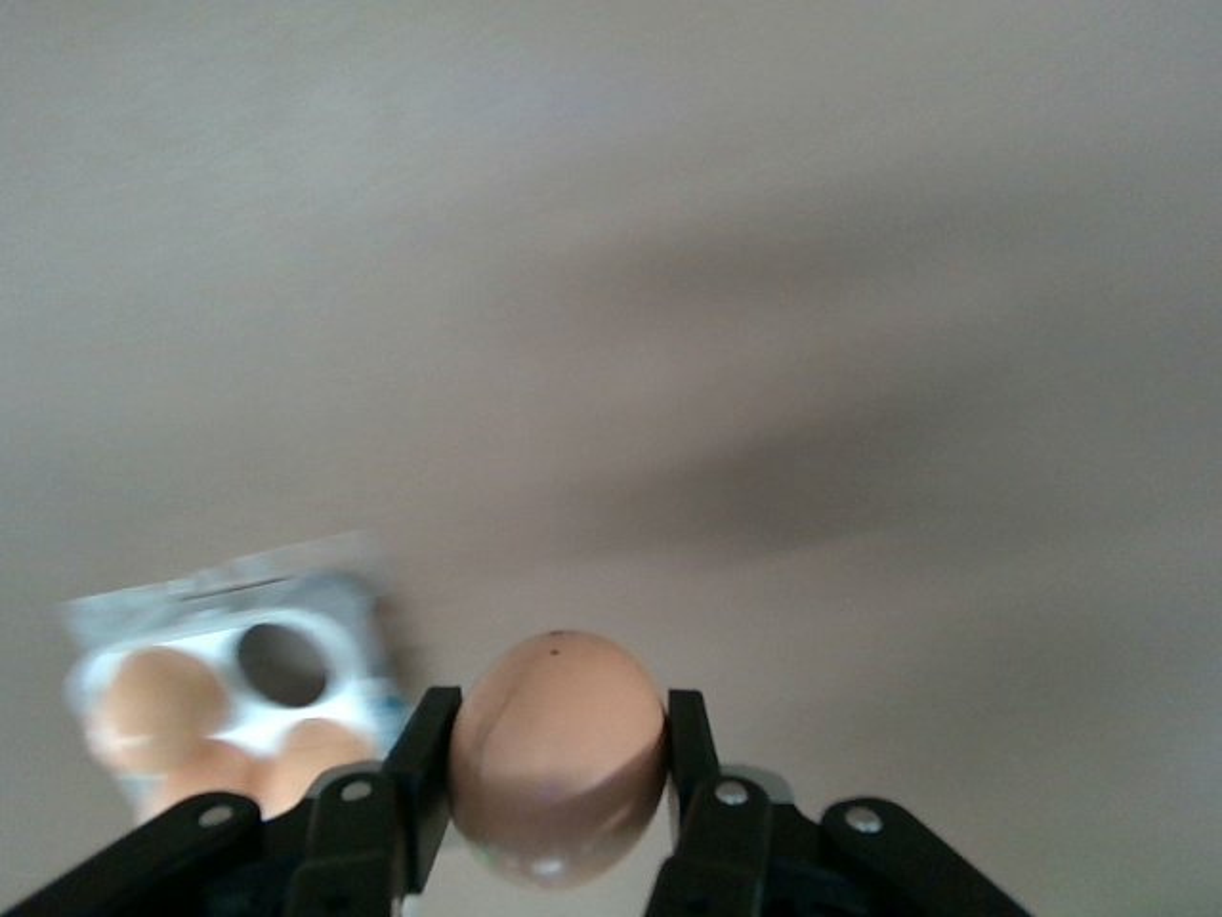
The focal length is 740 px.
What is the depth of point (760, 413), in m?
0.27
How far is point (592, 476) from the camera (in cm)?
28.3
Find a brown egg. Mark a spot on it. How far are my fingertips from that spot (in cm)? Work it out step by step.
Where the fingertips would meet: pixel (566, 730), depth ≈ 16.4 cm
Brown egg: pixel (163, 702), depth ≈ 27.0 cm
Ahead = object depth − fingertip depth = 27.0 − 16.4 = 10.6 cm
Right of the fingertips ≈ -15.6 cm
Down from the fingertips ≈ 2.9 cm
Distance = √(ahead² + right² + down²) = √(10.6² + (-15.6)² + 2.9²) = 19.1 cm
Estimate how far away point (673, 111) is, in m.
0.24
